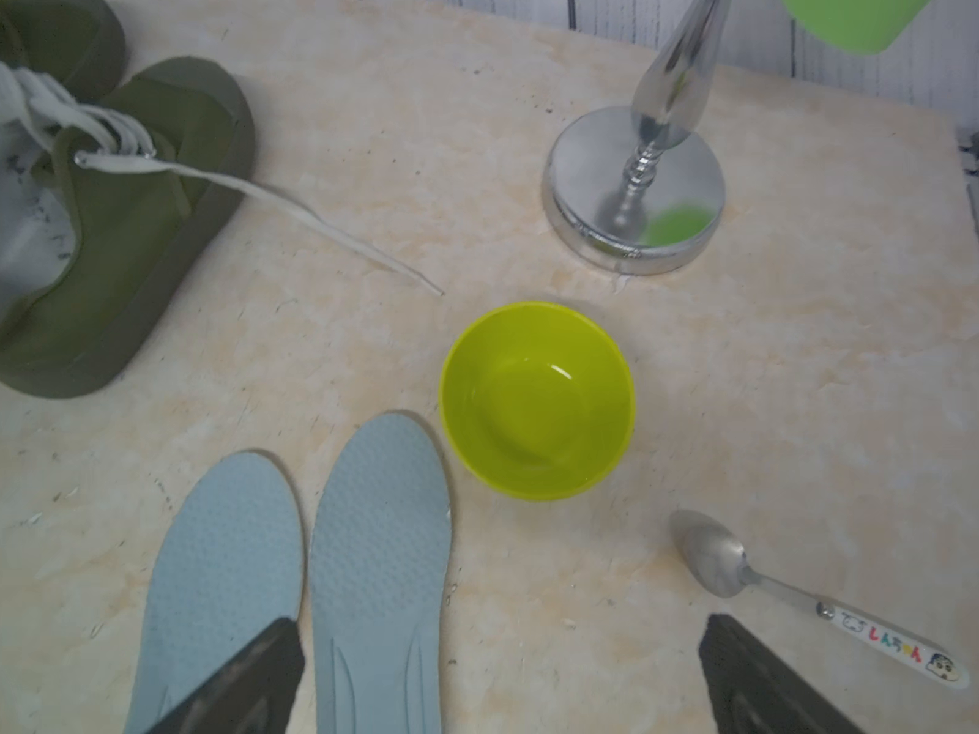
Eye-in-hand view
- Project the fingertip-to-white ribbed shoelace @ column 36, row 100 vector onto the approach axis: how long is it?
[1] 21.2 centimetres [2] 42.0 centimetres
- 1
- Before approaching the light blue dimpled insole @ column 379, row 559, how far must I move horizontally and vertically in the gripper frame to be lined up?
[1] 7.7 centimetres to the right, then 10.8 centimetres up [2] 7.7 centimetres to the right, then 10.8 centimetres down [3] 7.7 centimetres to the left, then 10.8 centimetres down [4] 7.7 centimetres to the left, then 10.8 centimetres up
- 3
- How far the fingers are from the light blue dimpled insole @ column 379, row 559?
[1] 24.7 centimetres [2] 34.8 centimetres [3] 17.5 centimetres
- 3
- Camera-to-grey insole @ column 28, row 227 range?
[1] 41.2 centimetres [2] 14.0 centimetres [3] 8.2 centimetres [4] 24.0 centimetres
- 4
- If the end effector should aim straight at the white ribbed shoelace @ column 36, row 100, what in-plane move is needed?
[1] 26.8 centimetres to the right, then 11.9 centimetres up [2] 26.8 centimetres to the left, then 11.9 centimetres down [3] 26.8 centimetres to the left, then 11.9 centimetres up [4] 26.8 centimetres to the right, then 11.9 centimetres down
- 3
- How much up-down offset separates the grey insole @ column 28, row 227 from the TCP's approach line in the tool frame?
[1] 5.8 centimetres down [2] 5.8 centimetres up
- 2
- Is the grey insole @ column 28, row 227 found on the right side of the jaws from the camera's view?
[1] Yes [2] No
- 2
